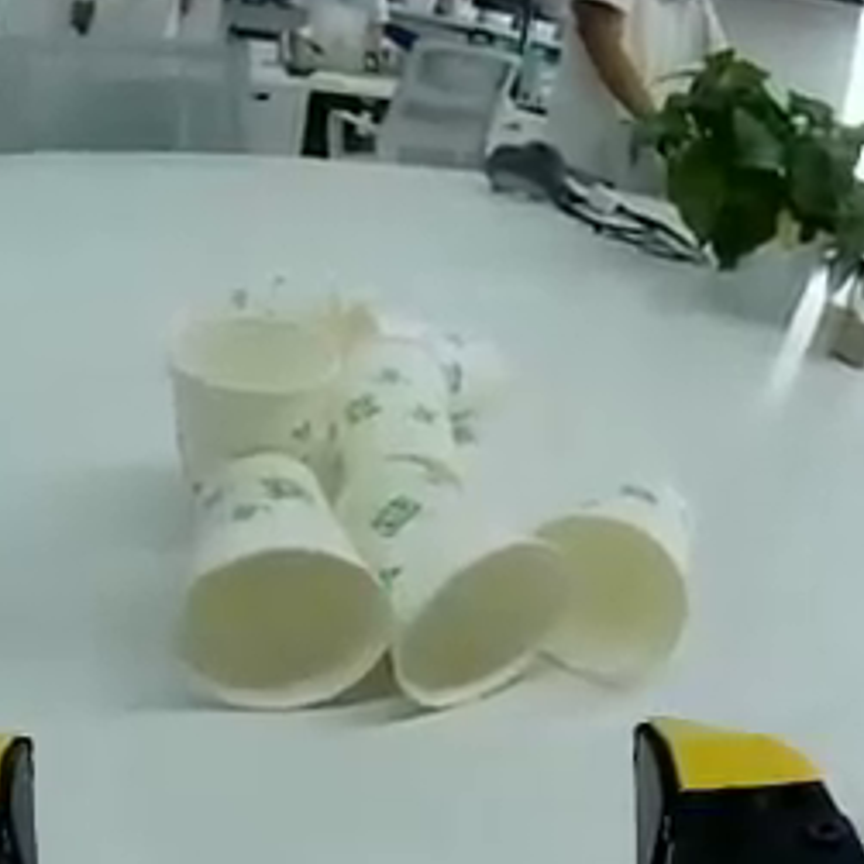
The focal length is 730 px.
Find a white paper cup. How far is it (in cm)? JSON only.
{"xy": [253, 376], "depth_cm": 29.1}
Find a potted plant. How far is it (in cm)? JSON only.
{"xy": [772, 194], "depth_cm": 69.6}
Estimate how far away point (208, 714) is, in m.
0.241
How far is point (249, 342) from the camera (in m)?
0.313
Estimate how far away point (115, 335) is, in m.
0.494
